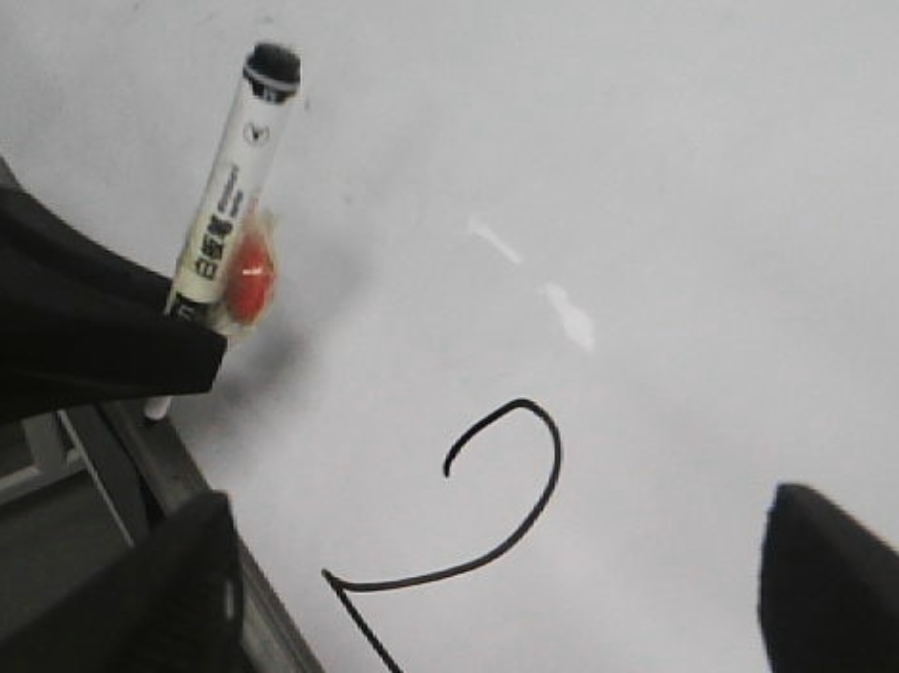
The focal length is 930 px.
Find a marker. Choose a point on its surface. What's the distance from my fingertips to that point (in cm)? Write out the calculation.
Where the fingertips would meet: at (516, 555), depth: about 11.7 cm
Marker: at (266, 90), depth: about 24.5 cm
Forward = object depth - fingertip depth = 24.5 - 11.7 = 12.8 cm
Right of the fingertips: about -6.4 cm
Down from the fingertips: about -8.7 cm
Straight-line distance = sqrt(forward^2 + right^2 + down^2) = sqrt(12.8^2 + (-6.4)^2 + (-8.7)^2) = 16.7 cm
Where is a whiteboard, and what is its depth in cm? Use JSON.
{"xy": [708, 159], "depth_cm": 28.3}
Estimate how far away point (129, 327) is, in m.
0.26
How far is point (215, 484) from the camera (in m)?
0.36
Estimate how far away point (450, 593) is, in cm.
29.7
